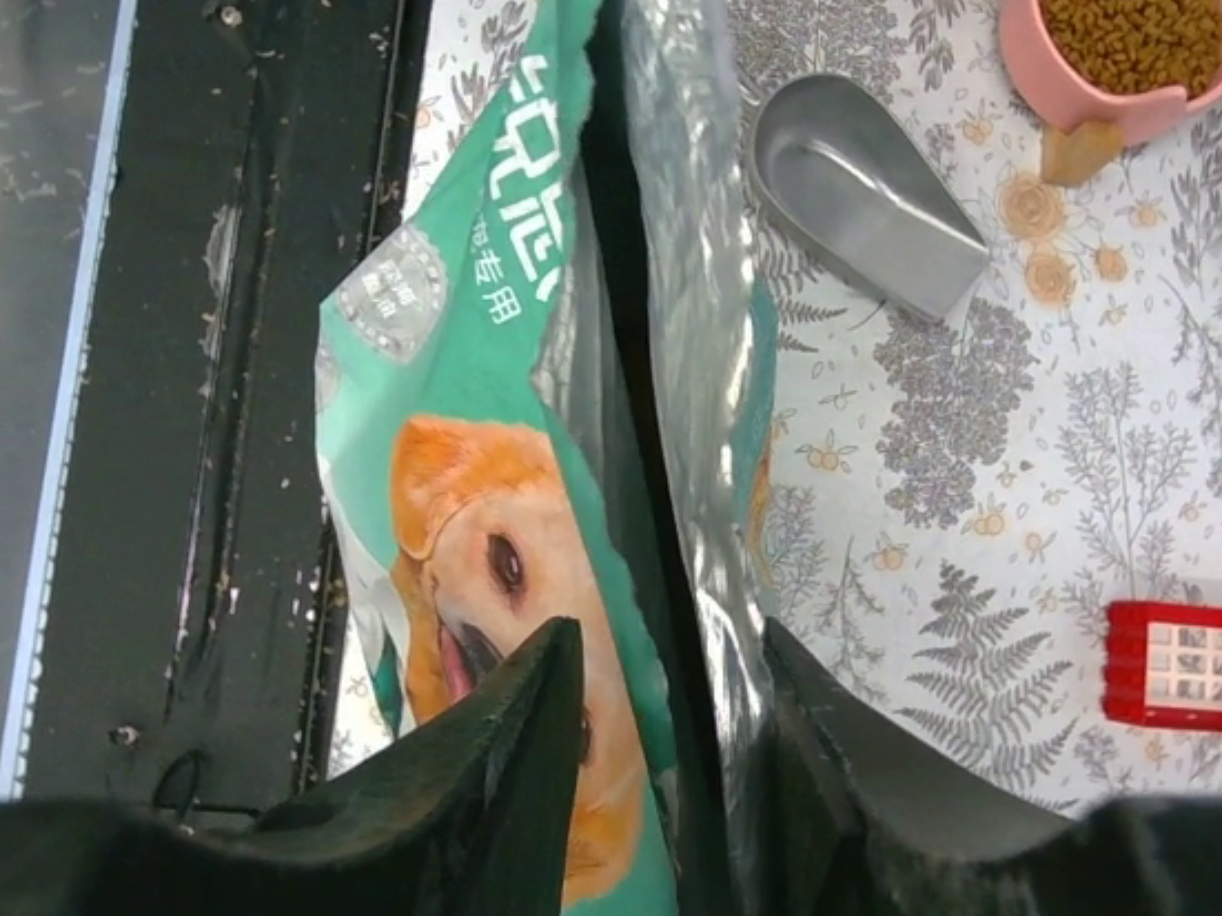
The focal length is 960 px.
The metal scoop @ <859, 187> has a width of 7.4 cm.
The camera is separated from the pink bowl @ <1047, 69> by 49.0 cm.
